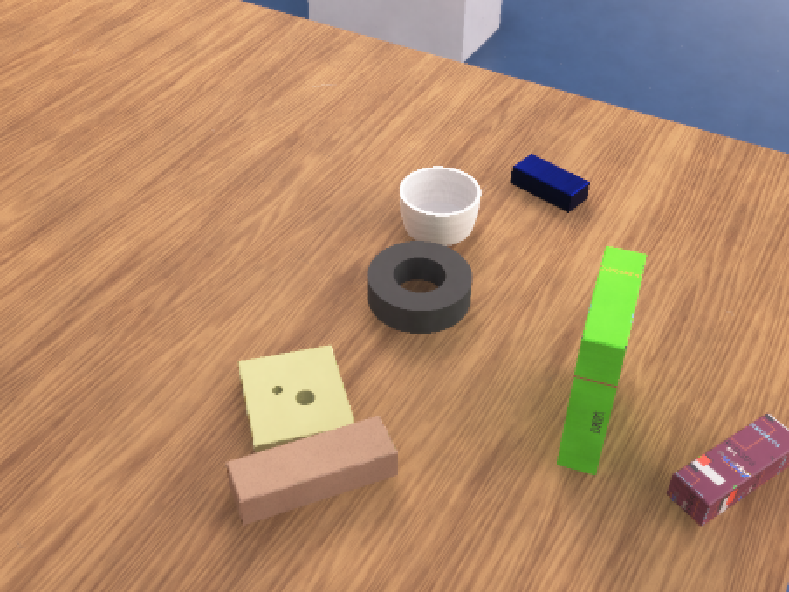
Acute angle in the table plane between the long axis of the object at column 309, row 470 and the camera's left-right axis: 23°
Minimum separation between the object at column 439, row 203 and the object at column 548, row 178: 0.045 m
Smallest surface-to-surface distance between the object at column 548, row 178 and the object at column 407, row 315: 0.102 m
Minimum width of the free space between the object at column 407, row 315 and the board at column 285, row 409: 0.042 m
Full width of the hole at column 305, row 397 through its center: 0.011 m
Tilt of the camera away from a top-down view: 47°
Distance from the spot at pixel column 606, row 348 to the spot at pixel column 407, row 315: 0.154 m
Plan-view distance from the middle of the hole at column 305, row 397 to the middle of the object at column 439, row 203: 0.183 m
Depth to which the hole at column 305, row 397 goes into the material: 0.009 m
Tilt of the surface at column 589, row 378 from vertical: 0°
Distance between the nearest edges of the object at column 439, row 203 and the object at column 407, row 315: 0.016 m
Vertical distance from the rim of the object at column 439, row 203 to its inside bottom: 0.026 m
